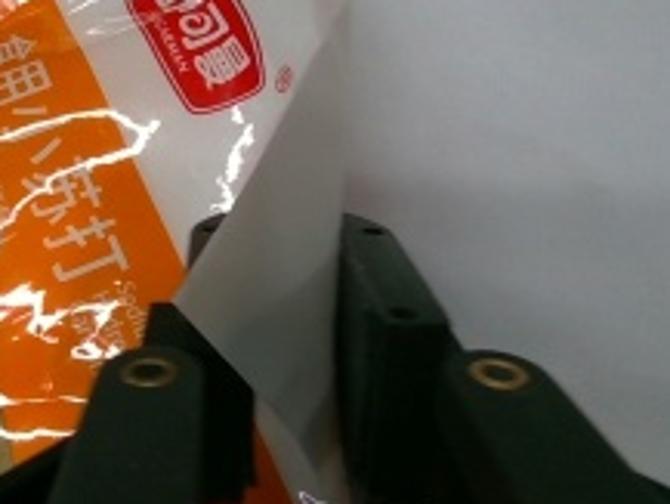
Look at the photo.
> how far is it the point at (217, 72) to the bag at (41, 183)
Estimated: 4.2 centimetres.
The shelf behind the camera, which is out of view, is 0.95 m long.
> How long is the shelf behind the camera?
The shelf behind the camera is 0.95 m long.
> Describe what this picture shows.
A black gripper is in front of a shiny orange and white plastic package with Chinese writing and a red logo, next to a plain pale surface.
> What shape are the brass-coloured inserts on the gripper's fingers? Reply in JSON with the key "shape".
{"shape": "round"}
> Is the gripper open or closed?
The gripper is partly open, with a gap between its fingers.
